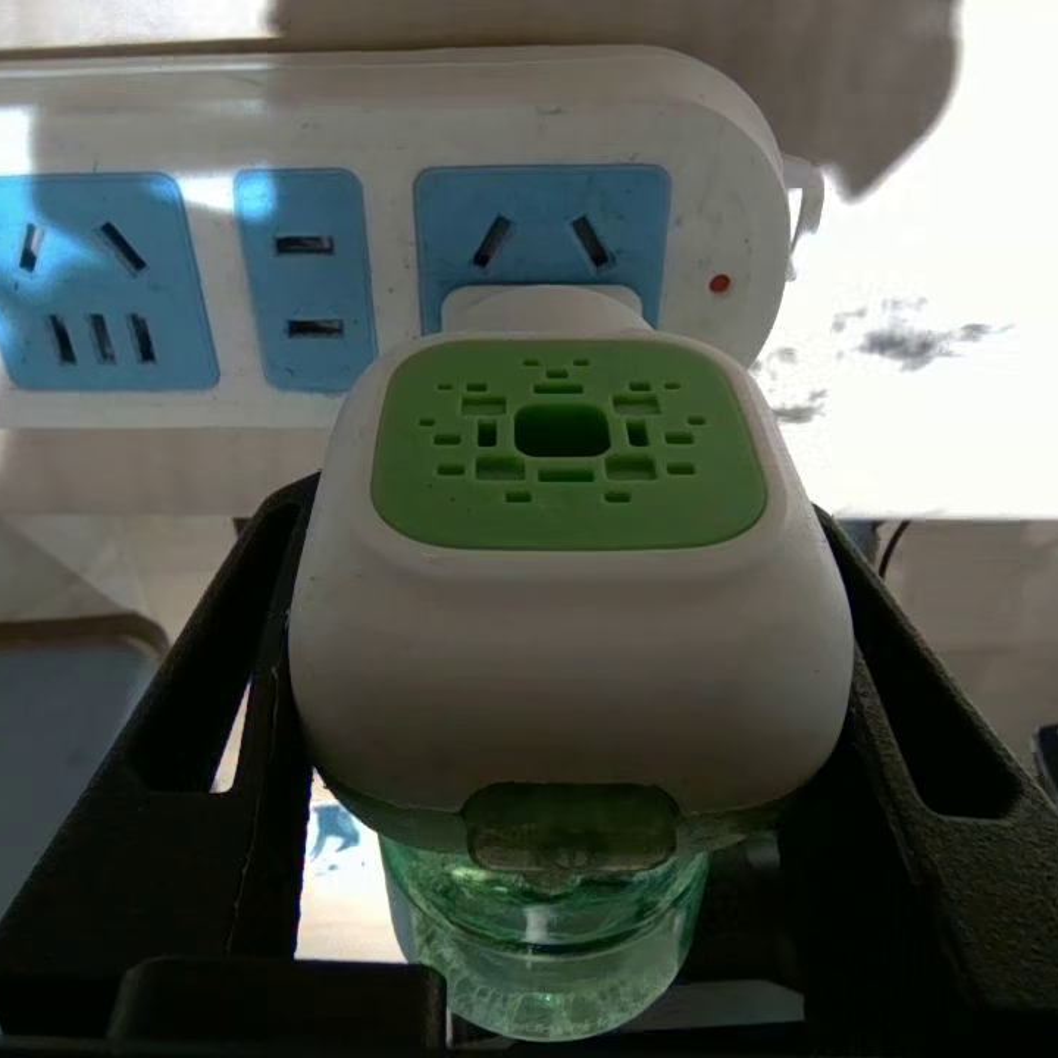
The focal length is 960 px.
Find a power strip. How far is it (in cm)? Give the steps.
Location: (112, 244)
Opposite edges: (196, 58), (204, 425)
Apparent span = sqrt((204 - 196)**2 + (425 - 58)**2) = 367 px
True span ~ 5.1 cm
Depth = focal length * true span / apparent span = 960 * 5.1 / 367 = 13.3 cm
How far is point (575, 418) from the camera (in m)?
0.093
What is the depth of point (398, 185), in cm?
12.4
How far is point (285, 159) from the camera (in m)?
0.123
